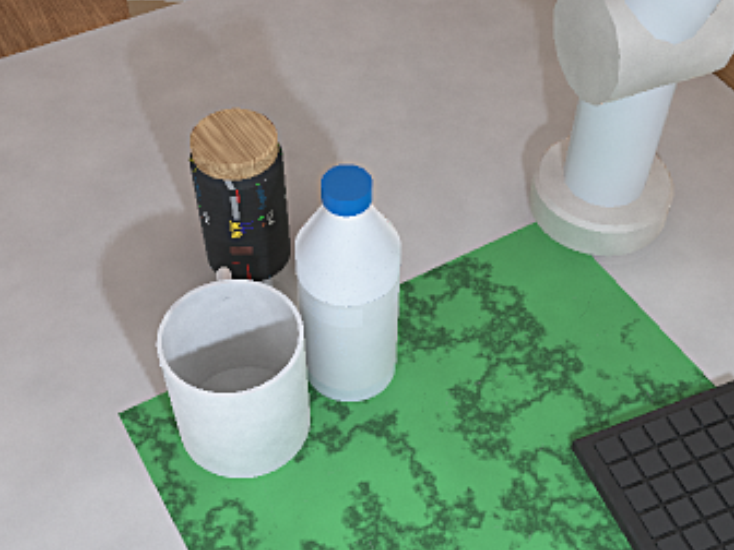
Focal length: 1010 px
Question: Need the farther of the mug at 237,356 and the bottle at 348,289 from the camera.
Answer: Of the mug at 237,356 and the bottle at 348,289, the more distant from the viewpoint is the mug.

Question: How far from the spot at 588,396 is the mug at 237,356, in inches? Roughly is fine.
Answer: In the real scene, the mug at 237,356 and the spot at 588,396 are separated by 10 in, point to point.

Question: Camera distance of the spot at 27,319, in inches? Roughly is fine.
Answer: The spot at 27,319 appears at a camera distance of 30 in.

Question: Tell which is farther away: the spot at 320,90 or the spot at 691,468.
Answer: Of the spot at 320,90 and the spot at 691,468, the camera is farther from the spot at 320,90.

